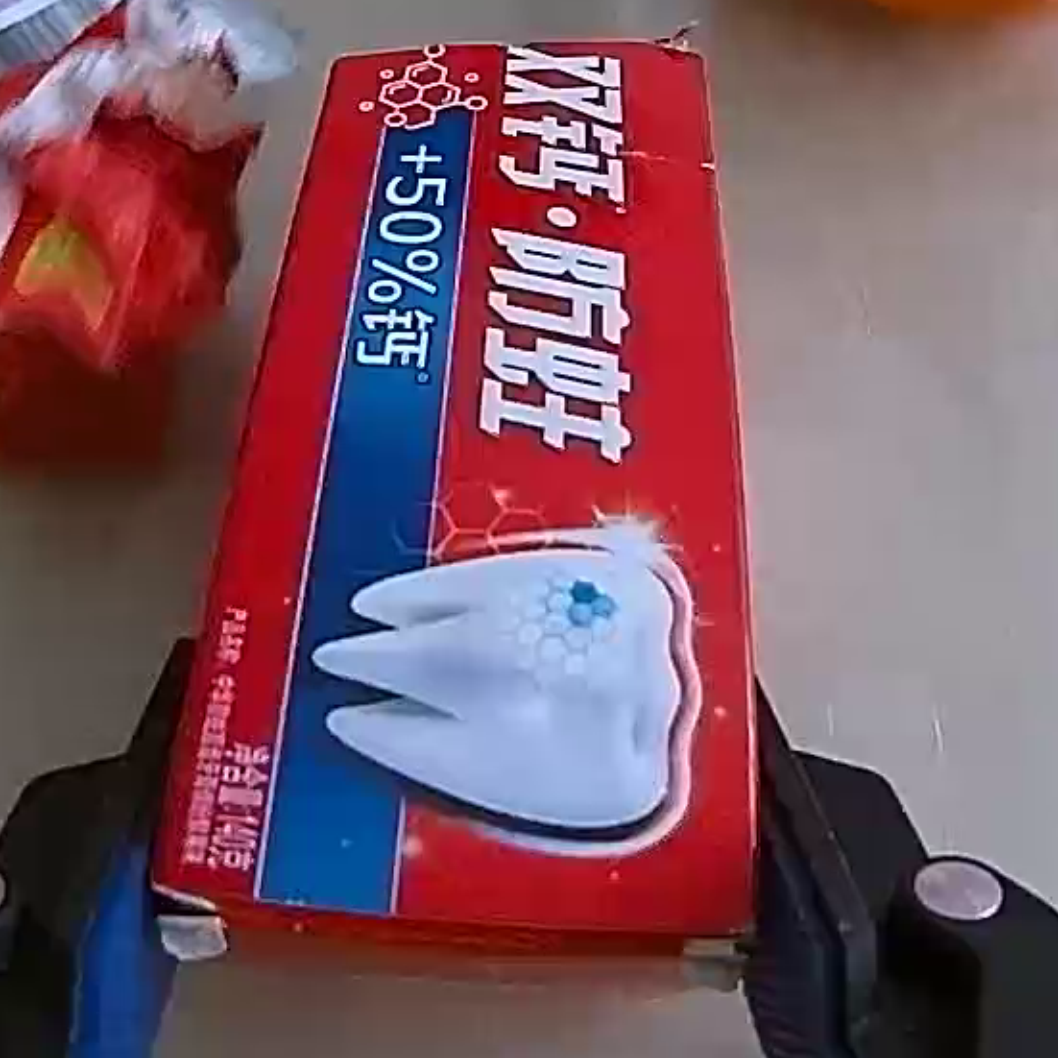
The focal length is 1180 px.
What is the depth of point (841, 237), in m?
0.178
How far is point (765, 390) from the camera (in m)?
0.160
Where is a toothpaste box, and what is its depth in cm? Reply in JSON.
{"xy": [498, 492], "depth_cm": 10.6}
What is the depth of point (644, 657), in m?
0.096
